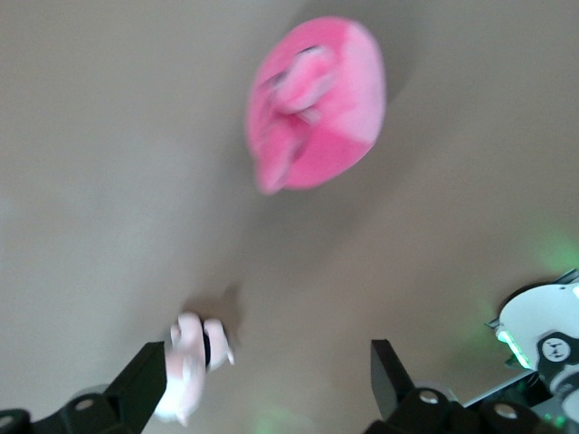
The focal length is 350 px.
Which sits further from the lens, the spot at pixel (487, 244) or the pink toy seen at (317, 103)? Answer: the spot at pixel (487, 244)
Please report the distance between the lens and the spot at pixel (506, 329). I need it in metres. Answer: 0.650m
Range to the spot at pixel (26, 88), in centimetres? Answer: 46.1cm
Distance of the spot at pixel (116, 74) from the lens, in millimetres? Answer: 447mm
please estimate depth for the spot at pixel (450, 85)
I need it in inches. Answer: 17.4in
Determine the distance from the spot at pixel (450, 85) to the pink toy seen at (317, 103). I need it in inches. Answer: 8.5in
